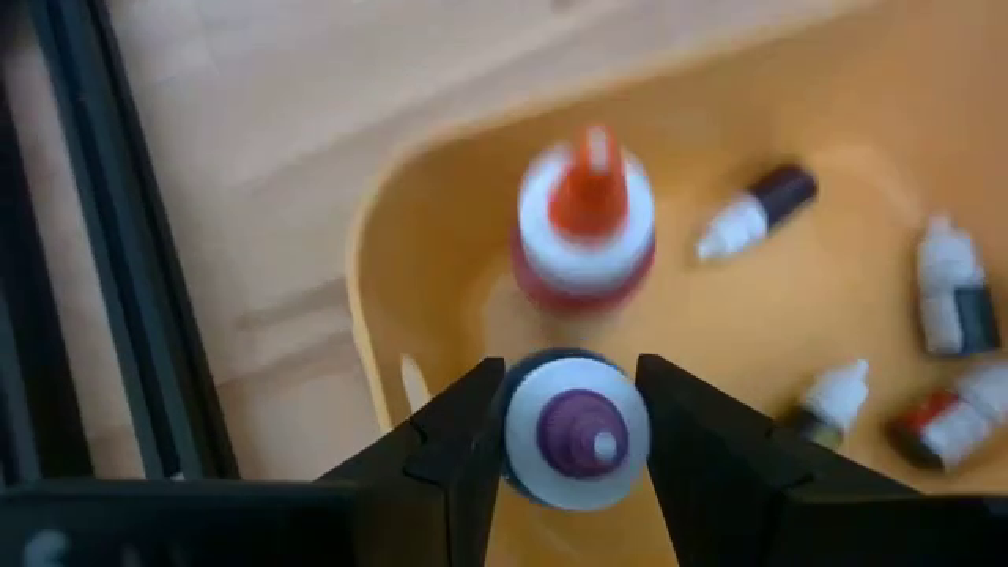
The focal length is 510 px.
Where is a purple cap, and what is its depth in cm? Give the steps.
Pixel: (583, 433)
Edges: (537, 433), (627, 433)
Span in pixels = 627 - 537 = 90 px
Real span ≈ 1.5 cm
Depth = focal length * real span / span in pixels = 510 * 1.5 / 90 = 8.5 cm
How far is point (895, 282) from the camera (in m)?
0.19
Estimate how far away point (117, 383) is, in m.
0.20
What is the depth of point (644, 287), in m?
0.19
